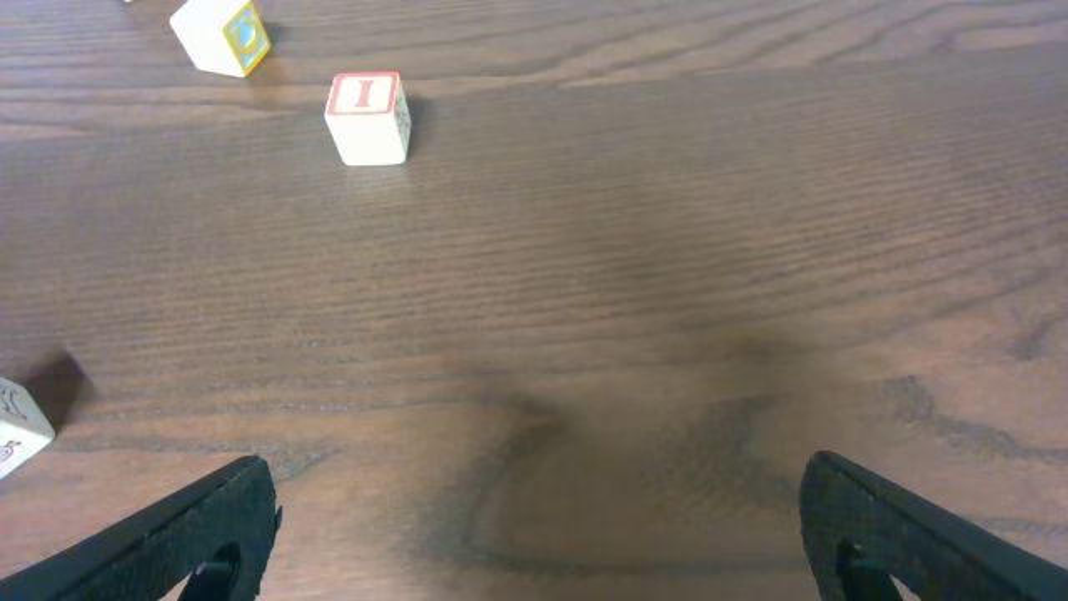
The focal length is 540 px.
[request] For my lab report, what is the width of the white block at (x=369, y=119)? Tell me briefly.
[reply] The white block at (x=369, y=119): about 37 mm.
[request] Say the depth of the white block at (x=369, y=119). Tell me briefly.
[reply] Somewhere near 235 mm.
